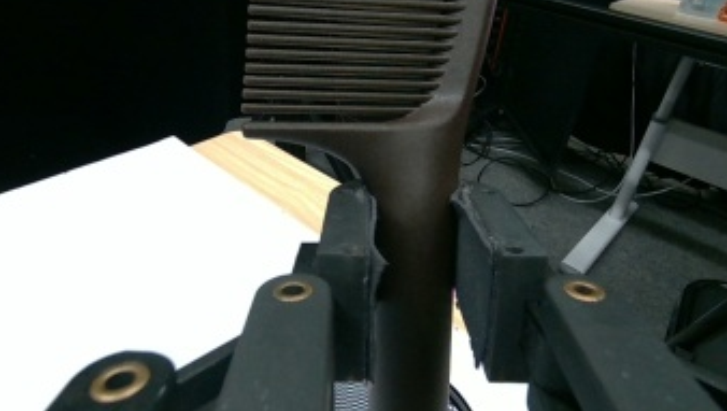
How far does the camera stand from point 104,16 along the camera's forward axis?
81.0cm

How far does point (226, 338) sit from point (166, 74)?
0.788 m

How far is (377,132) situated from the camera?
3.17 inches

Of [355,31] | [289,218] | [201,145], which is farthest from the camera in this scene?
[201,145]

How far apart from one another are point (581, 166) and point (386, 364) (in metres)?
1.953

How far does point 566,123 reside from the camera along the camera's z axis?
1467 millimetres

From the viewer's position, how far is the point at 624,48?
1525mm

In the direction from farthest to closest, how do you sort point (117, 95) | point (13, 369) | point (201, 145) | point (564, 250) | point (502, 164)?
point (502, 164)
point (564, 250)
point (117, 95)
point (201, 145)
point (13, 369)

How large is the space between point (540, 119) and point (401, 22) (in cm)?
169.5

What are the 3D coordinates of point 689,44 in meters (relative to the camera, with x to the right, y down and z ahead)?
(0.544, -0.269, 0.754)

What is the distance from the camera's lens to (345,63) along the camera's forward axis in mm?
80

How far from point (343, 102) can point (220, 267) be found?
0.334 meters

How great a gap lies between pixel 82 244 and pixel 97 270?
39 mm

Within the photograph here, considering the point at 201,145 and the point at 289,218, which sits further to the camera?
the point at 201,145

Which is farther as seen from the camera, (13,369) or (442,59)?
(13,369)

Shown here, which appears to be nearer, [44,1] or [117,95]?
[44,1]

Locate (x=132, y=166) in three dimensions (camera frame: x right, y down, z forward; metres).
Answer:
(-0.243, -0.041, 0.496)

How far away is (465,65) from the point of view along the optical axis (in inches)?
3.11

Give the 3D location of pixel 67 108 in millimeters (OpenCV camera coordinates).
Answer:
(-517, -170, 819)

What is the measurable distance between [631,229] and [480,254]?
1688mm

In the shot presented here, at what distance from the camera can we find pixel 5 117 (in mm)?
746

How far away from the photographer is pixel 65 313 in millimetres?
342

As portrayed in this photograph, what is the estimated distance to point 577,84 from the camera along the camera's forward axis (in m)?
1.387
